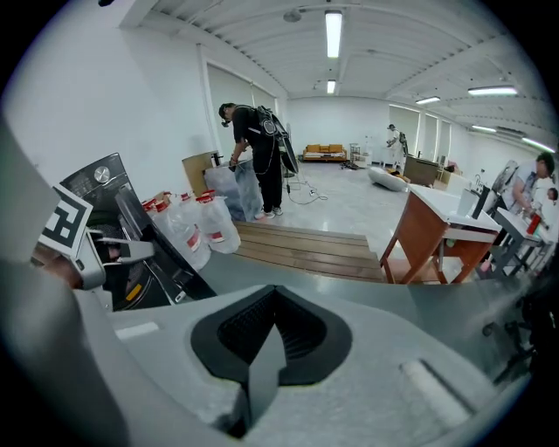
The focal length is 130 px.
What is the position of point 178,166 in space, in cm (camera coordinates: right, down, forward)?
(-109.4, -60.1, 120.3)

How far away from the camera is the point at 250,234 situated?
136.1cm

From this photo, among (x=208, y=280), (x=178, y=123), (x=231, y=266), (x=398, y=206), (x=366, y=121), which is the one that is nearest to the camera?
(x=208, y=280)

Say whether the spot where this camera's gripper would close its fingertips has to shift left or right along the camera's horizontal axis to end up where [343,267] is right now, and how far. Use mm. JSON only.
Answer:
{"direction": "right", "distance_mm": 488}

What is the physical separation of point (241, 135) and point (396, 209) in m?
2.556

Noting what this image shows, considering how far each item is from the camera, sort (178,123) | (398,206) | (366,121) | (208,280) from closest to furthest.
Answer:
(208,280) → (178,123) → (398,206) → (366,121)

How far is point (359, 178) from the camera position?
3.166 meters

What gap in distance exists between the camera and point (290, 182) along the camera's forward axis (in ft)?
10.262

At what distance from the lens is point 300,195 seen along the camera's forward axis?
8.055 ft

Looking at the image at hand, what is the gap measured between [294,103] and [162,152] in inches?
218.45

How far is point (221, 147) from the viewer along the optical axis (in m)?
1.758

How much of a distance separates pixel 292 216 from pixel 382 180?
98.96 inches

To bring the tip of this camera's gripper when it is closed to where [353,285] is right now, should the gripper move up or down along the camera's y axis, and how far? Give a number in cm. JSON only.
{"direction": "down", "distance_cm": 31.5}

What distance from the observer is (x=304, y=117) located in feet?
14.754

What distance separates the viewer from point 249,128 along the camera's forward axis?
1209 millimetres

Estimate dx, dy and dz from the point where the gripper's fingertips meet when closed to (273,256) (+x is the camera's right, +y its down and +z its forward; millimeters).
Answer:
(-17, 235, 918)

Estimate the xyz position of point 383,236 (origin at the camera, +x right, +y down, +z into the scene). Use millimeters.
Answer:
(1282, 191, 1313)

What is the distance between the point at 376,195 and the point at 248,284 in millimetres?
2790

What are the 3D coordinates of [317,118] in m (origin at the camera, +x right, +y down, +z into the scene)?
(1.629, -4.092, 4.365)

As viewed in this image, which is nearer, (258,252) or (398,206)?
(258,252)

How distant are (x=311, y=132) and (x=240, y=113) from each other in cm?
480.5

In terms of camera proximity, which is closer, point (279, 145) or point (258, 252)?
point (258, 252)

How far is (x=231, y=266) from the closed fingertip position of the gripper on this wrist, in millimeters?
845

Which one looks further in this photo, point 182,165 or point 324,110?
point 324,110

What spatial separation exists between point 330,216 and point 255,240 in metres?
1.126

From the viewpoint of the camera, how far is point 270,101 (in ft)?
11.303

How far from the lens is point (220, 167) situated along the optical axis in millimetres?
1418
